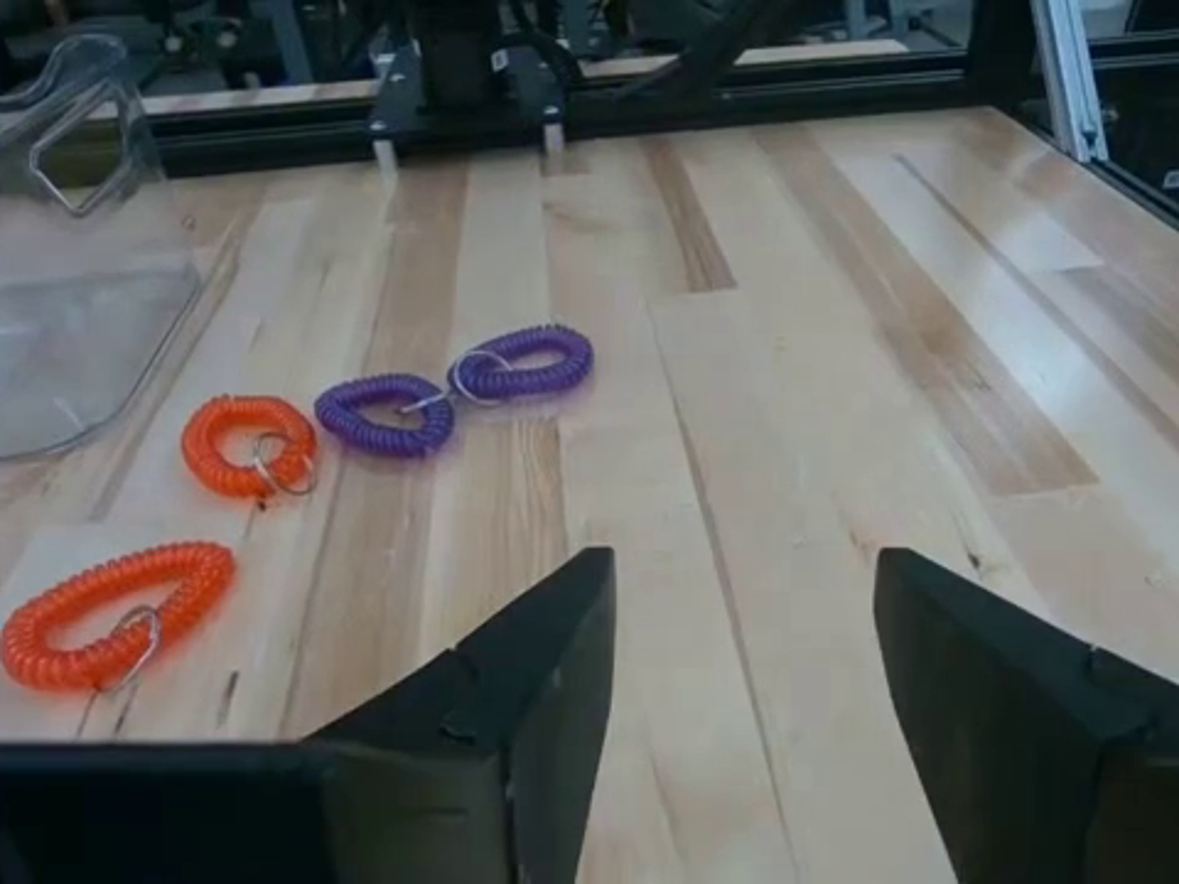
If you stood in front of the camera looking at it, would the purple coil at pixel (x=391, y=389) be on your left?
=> No.
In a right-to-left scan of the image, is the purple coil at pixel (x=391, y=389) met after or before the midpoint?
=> After.
